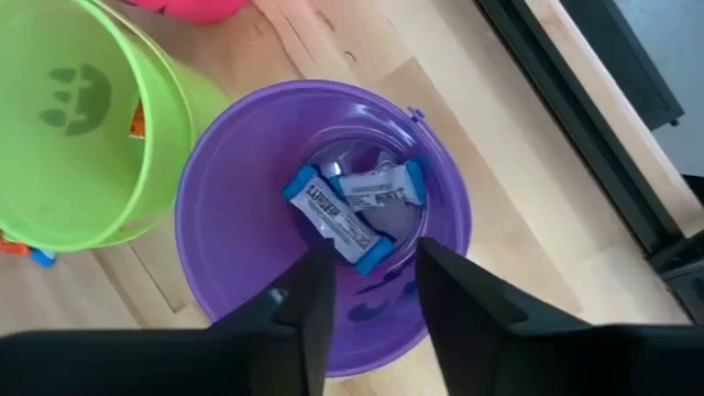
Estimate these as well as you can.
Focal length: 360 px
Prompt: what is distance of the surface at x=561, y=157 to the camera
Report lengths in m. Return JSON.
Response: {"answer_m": 0.248}

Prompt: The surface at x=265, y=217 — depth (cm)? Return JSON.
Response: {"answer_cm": 26.3}

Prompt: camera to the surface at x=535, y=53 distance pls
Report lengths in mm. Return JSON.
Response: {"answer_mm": 230}

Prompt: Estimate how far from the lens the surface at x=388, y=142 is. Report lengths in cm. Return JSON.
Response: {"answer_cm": 26.8}

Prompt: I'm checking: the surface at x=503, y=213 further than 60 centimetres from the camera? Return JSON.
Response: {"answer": false}

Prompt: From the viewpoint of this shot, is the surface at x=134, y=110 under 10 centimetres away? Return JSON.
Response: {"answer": false}

